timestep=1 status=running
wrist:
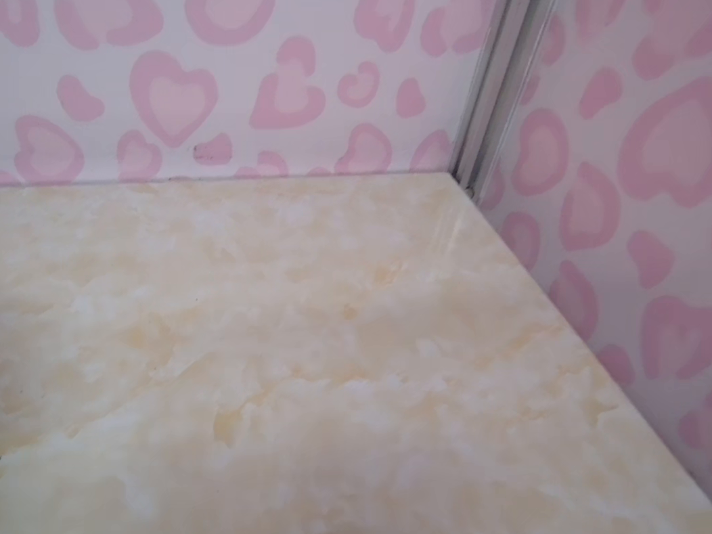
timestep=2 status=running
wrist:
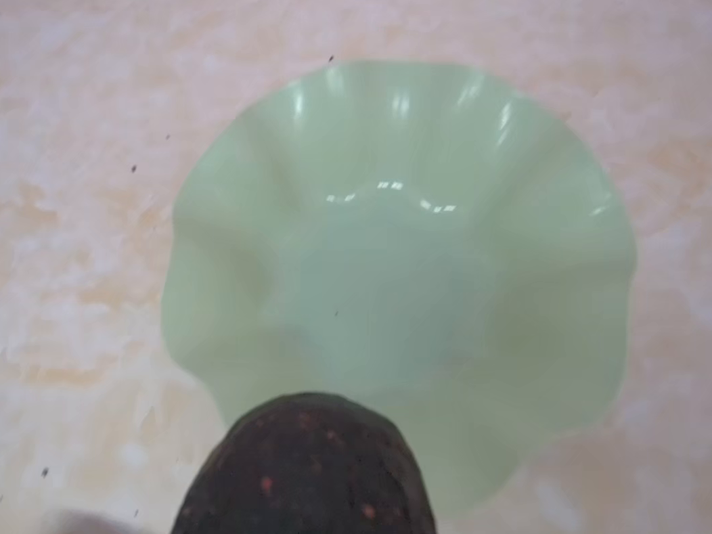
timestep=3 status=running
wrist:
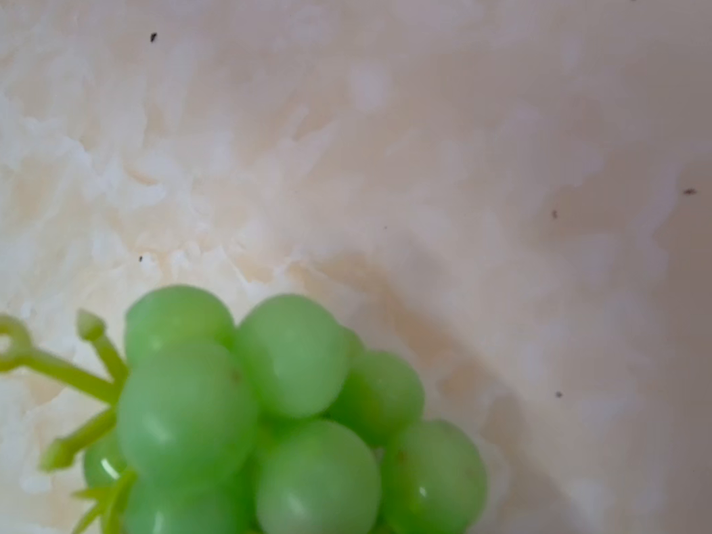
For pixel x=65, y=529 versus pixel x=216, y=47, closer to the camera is pixel x=65, y=529.
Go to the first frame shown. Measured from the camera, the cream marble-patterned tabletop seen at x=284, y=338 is 11 in away.
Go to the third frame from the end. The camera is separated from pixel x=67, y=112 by 15 in.
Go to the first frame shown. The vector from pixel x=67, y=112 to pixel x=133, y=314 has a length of 8 in.
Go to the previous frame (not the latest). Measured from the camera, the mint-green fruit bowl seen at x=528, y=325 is 10 in away.
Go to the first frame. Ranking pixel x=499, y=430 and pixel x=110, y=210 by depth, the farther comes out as pixel x=110, y=210.
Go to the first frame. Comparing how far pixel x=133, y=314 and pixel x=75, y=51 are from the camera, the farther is pixel x=75, y=51.
